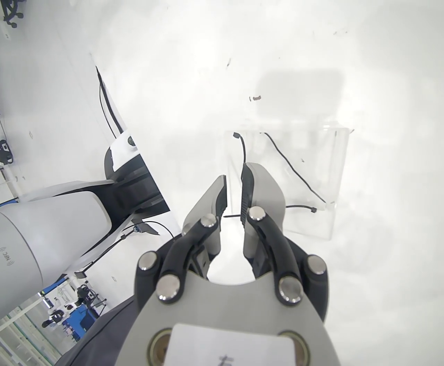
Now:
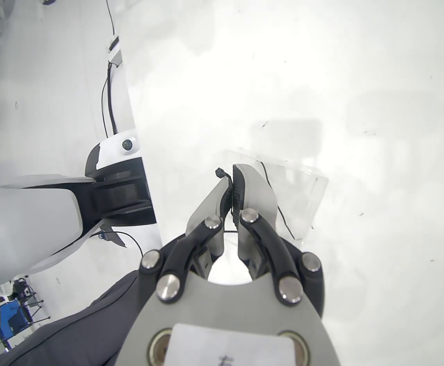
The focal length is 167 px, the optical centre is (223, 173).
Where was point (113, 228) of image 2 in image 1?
[143, 220]
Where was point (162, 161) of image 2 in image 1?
[150, 137]
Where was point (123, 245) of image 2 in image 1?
[157, 233]
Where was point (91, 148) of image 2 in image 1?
[105, 152]
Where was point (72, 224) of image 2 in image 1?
[99, 221]
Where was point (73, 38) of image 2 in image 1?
[58, 55]
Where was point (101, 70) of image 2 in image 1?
[92, 77]
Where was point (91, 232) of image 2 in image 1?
[123, 226]
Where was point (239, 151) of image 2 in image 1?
[213, 102]
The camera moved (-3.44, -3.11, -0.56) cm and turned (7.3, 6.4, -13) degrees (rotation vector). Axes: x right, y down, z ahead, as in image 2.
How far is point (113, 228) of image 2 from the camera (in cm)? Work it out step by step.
Match in image 1: (143, 220)
Lens distortion: too large to triangulate
Depth by eye ~ 87.1 cm
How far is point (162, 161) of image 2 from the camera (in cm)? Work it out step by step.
Match in image 1: (150, 137)
Lens distortion: small
Without the rotation = (150, 137) rotated by (-7.3, -6.4, 13) degrees = (137, 139)
Parallax in x = 137 - 162 = -25 px
Pixels from centre = 137 - 223 = -86 px
Depth = (focal length * move right - pixels from centre * move ahead) / parallax = (167 * (-3.44) - (-86) * (-0.56)) / (-25) = (-574.48 - 48.16) / (-25) = -622.64 / (-25) = 24.9 cm
